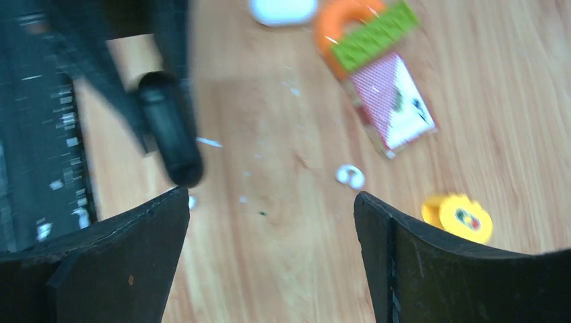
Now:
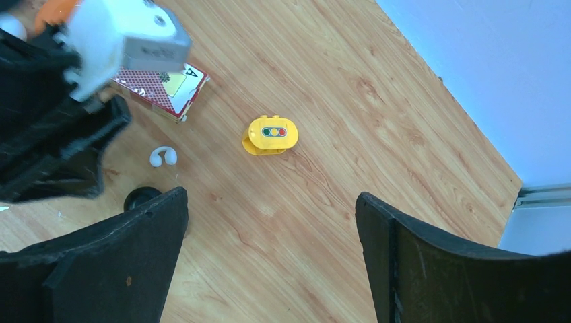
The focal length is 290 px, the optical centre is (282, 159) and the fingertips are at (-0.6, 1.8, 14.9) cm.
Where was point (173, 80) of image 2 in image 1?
[403, 114]
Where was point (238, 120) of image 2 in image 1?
[432, 180]
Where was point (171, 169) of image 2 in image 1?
[347, 190]
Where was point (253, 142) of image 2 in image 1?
[441, 217]
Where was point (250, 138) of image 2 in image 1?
[439, 210]
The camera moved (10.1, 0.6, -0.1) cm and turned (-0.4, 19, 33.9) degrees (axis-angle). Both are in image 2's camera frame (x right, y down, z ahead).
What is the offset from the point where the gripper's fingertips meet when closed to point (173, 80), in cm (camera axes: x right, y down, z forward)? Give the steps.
Match in image 1: (403, 114)
Lens distortion: small
Corrected for the turn = (403, 114) rotated by (0.4, -19, -33.9) degrees = (263, 85)
Parallax in x = 263 - 173 = 90 px
Pixels from centre = 263 - 282 = -19 px
Depth = (focal length * move right - pixels from centre * move ahead) / parallax = (290 * 10.1 - (-19) * (-0.1)) / 90 = (2929 - 1.9) / 90 = 2927.1 / 90 = 32.5 cm
Right of the camera: about -12.4 cm
Down from the camera: about -9.0 cm
From the fingertips = (right, down, depth) - fingertips = (-12.4, -9.0, 32.5) - (-0.6, 1.8, 14.9) = (-11.8, -10.8, 17.6) cm
Between the fingers? no
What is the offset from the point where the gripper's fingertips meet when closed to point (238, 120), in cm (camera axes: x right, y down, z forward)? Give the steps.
Match in image 1: (432, 180)
Lens distortion: small
Corrected for the turn = (432, 180) rotated by (0.4, -19, -33.9) degrees = (317, 124)
Parallax in x = 317 - 238 = 79 px
Pixels from centre = 317 - 282 = 35 px
Depth = (focal length * move right - pixels from centre * move ahead) / parallax = (290 * 10.1 - 35 * (-0.1)) / 79 = (2929 - (-3.5)) / 79 = 2932.5 / 79 = 37.1 cm
Right of the camera = (x - centre x) * depth / focal length = (238 - 282) * 37.1 / 290 = -5.6 cm
Down from the camera = (y - centre y) * depth / focal length = (120 - 159) * 37.1 / 290 = -5.0 cm
From the fingertips = (right, down, depth) - fingertips = (-5.6, -5.0, 37.1) - (-0.6, 1.8, 14.9) = (-5.0, -6.8, 22.2) cm
Between the fingers? no
